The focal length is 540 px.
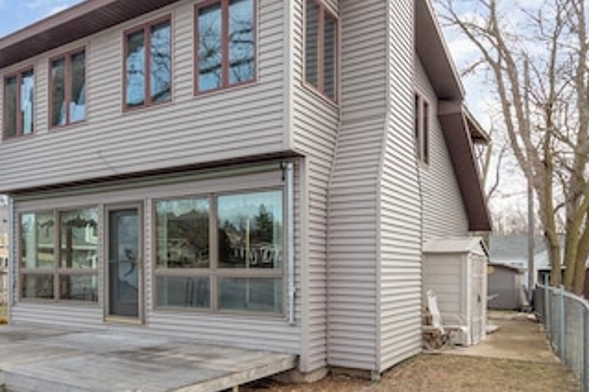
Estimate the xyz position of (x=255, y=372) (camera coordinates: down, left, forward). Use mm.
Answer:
(2031, 470, 6116)

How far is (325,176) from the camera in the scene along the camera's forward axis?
7.77m

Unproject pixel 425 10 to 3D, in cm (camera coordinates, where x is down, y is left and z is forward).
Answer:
(-326, -220, 1042)

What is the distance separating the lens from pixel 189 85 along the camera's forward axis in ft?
24.8

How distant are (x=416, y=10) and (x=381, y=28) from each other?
2.59 m

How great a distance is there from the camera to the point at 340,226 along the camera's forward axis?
771cm

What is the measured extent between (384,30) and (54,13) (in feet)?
16.7

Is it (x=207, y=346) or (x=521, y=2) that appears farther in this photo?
(x=521, y=2)

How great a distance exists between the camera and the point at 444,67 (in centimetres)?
1216

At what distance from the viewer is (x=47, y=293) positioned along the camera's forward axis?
9343 mm

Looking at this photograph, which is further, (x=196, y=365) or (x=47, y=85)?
(x=47, y=85)

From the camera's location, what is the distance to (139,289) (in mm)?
8215

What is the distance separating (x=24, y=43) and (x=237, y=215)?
16.6 feet

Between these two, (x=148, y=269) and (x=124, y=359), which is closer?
(x=124, y=359)

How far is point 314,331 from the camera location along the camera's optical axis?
7244 mm

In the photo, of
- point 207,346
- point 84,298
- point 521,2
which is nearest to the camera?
point 207,346

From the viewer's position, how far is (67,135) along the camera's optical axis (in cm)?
869

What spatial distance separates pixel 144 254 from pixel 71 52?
147 inches

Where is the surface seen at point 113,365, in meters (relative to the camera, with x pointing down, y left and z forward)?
(1.92, 2.06, 5.77)

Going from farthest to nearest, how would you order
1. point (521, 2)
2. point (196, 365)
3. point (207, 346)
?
point (521, 2), point (207, 346), point (196, 365)

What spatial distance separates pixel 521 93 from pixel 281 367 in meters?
14.6

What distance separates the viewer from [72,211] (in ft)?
29.8

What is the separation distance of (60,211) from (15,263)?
1.72 meters
